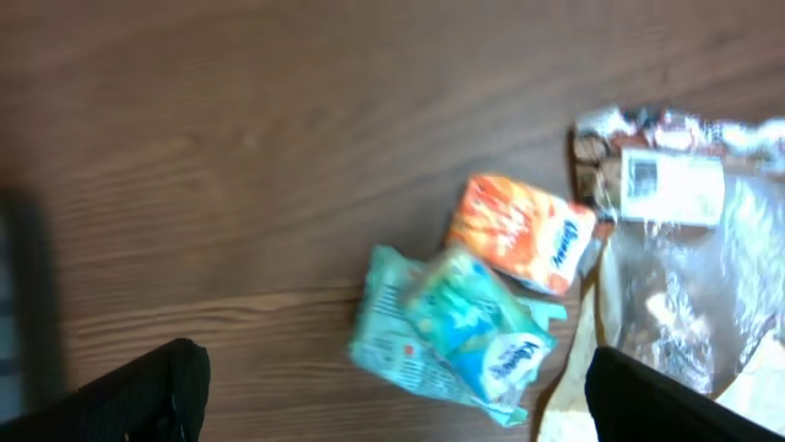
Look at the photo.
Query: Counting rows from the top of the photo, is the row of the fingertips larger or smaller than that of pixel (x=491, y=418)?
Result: smaller
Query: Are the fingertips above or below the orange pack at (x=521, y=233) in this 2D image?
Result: below
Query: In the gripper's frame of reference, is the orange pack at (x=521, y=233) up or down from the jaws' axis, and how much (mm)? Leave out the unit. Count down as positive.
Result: +37
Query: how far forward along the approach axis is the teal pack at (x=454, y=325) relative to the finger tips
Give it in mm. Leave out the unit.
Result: 94
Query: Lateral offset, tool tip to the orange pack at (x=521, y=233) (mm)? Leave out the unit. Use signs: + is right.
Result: +75
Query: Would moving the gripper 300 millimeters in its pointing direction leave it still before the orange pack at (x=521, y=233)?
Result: nope
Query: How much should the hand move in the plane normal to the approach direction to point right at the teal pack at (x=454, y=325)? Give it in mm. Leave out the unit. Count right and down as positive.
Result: +32, +69
